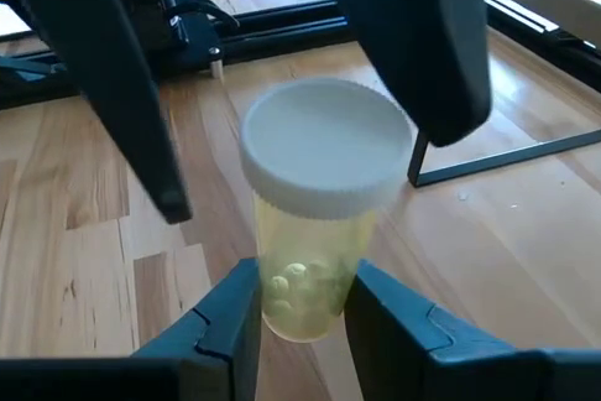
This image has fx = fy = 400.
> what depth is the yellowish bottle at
2.5 in
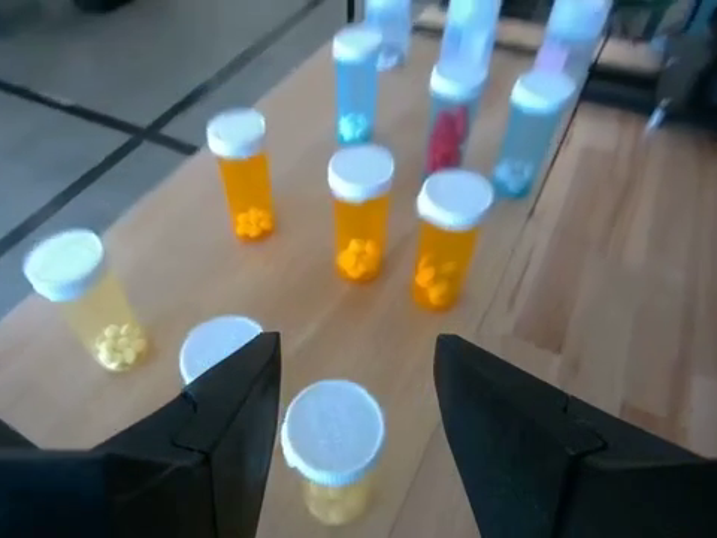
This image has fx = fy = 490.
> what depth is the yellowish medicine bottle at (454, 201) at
7.3 in
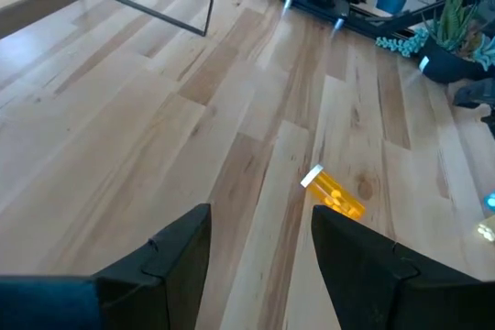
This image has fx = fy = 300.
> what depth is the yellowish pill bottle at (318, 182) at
11.8 in
